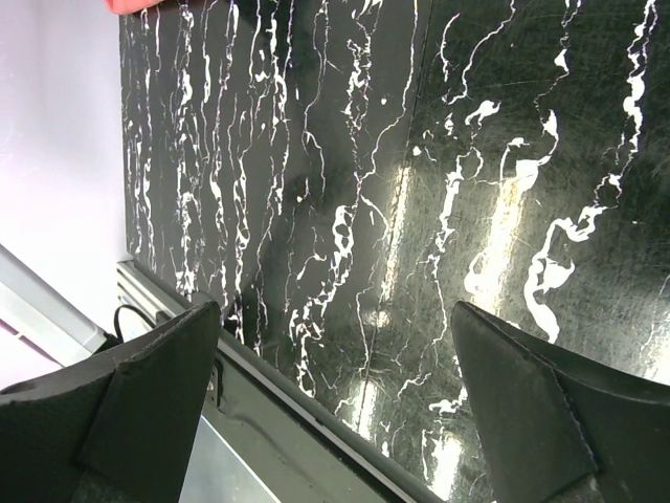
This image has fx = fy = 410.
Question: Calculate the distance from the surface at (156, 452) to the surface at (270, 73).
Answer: 374 mm

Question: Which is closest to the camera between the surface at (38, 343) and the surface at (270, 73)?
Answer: The surface at (270, 73), by the look of it.

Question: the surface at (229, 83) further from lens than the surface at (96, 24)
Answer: no

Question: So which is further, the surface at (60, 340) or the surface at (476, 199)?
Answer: The surface at (60, 340) is deeper.

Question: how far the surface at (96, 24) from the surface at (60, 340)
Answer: I get 501 mm.

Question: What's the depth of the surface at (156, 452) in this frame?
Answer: Around 99 mm.

